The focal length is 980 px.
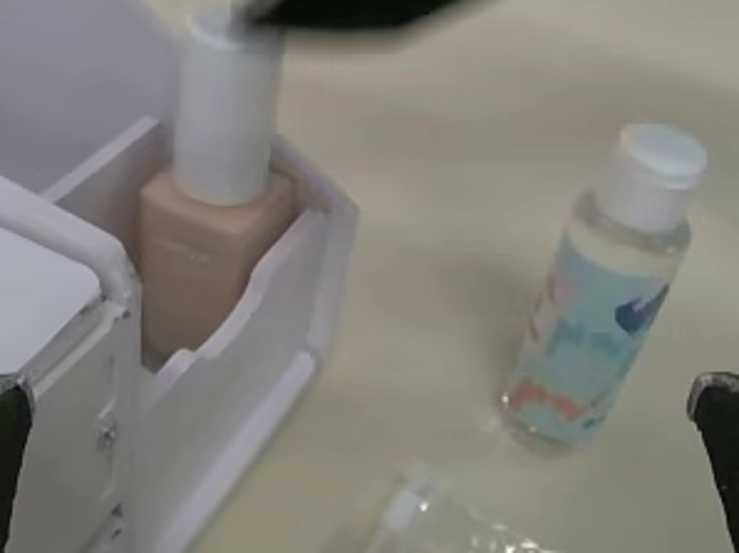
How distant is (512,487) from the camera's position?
29.2 cm

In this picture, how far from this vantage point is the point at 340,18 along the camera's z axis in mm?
177

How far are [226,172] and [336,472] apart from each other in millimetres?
99

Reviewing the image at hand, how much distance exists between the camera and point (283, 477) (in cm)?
28.0

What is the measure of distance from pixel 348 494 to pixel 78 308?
5.92 inches

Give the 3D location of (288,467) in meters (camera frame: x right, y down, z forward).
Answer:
(-0.024, 0.056, 0.284)

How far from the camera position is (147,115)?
25.6 centimetres

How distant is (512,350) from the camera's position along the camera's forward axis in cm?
33.9

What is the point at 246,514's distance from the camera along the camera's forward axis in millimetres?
268

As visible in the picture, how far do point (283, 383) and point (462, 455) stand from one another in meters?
0.061

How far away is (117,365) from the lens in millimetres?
161

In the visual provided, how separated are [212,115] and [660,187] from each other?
0.111m

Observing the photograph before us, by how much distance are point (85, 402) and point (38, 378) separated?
17 millimetres

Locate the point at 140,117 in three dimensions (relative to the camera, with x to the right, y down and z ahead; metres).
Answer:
(-0.061, -0.042, 0.257)

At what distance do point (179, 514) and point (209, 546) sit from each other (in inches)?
0.90

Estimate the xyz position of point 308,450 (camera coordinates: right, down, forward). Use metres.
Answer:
(-0.018, 0.052, 0.291)

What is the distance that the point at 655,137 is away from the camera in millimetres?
255

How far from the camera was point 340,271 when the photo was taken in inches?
10.91
